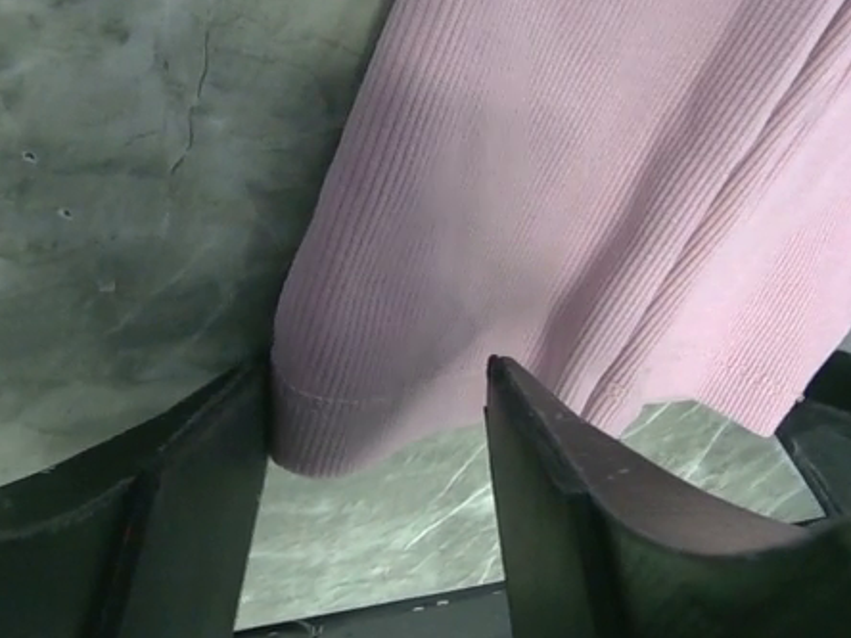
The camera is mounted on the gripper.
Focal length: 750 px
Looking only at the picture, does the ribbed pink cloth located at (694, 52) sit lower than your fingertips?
No.

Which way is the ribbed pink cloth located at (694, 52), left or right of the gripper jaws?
To line up with the ribbed pink cloth located at (694, 52), the gripper must shift right.

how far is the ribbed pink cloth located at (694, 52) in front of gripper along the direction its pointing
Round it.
For the fingertips to be even with the ribbed pink cloth located at (694, 52), the arm must advance 4 cm.

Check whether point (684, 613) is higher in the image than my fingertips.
No.

